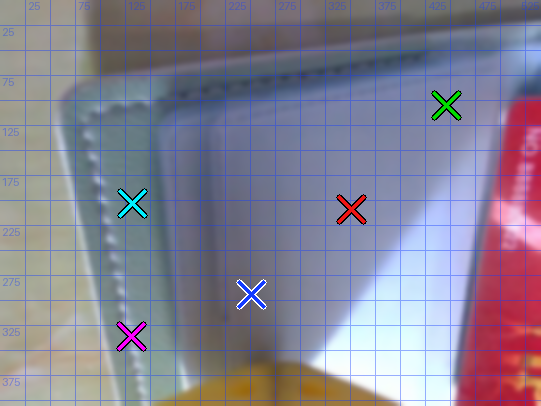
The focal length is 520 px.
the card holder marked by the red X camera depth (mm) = 88
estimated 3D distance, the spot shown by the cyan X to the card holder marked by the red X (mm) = 36
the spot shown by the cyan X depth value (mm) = 73
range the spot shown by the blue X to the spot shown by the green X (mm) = 46
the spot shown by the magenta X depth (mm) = 83
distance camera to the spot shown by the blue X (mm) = 85
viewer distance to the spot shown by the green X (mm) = 88
